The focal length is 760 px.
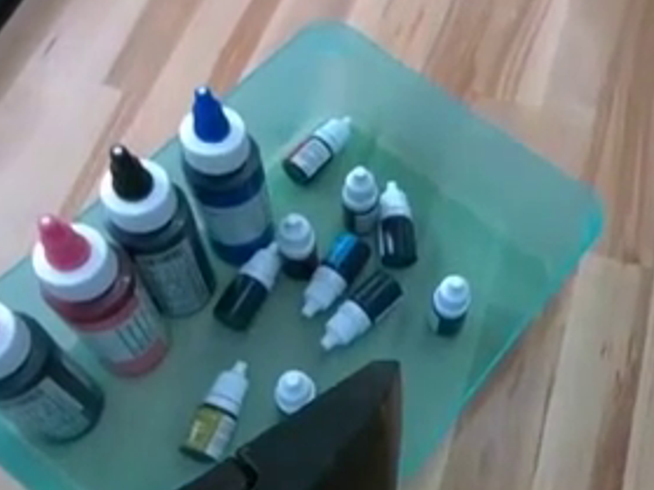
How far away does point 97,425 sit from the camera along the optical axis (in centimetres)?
38.3

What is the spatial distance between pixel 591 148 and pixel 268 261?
0.680 feet

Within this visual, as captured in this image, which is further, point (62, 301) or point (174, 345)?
point (174, 345)

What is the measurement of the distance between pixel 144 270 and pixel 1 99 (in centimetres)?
18.2

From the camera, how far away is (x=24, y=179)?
45.1 centimetres

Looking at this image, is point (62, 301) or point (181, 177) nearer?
point (62, 301)

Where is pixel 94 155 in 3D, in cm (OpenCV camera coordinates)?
(-12.4, -4.9, 45.8)

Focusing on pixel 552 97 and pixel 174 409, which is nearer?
pixel 174 409

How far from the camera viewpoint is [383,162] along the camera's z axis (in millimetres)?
438

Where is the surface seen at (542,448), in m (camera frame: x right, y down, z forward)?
(0.107, 0.102, 0.363)

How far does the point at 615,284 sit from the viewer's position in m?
0.404

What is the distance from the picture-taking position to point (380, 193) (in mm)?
430

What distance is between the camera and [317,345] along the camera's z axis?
0.396m

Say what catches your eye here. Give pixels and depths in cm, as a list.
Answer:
- food coloring (240, 252): 40.1 cm
- green tray (521, 195): 40.1 cm

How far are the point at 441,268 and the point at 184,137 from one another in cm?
15.2

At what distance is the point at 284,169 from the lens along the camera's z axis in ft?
1.447

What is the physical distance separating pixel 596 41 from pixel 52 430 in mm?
393

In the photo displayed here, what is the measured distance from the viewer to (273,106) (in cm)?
43.7
